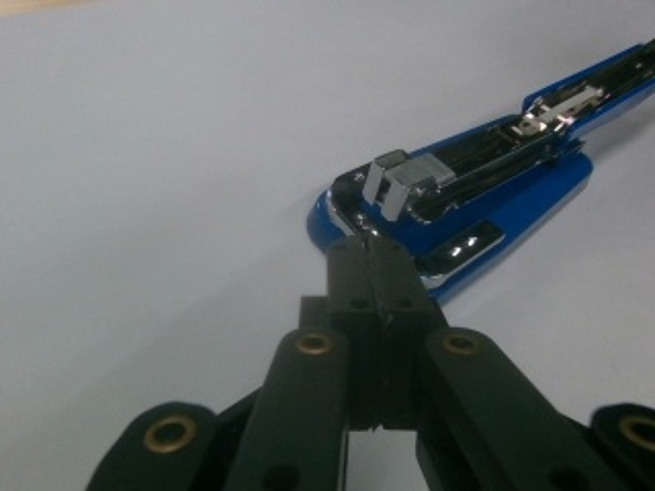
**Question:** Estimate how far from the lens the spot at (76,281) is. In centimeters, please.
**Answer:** 13.4 cm.

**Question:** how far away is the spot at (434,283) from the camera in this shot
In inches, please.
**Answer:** 5.6 in.

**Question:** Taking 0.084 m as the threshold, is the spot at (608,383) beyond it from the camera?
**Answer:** Yes.

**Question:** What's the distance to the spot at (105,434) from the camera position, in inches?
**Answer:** 4.3 in.

